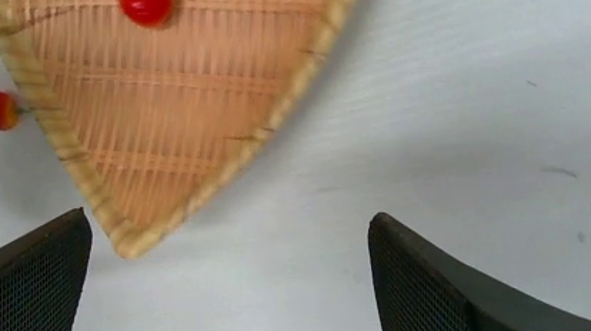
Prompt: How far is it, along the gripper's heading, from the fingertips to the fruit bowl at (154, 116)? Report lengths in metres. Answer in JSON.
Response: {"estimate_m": 0.12}

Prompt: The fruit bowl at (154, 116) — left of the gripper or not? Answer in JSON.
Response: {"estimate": true}

